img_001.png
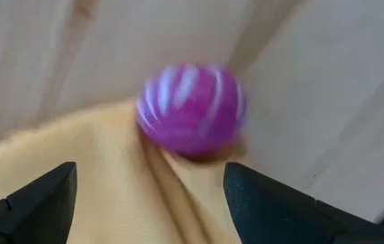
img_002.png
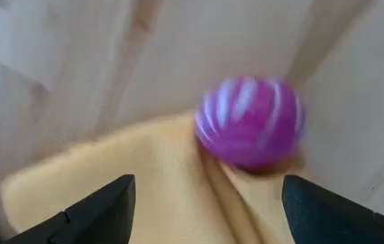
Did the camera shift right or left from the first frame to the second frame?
left
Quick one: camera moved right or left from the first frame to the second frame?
left
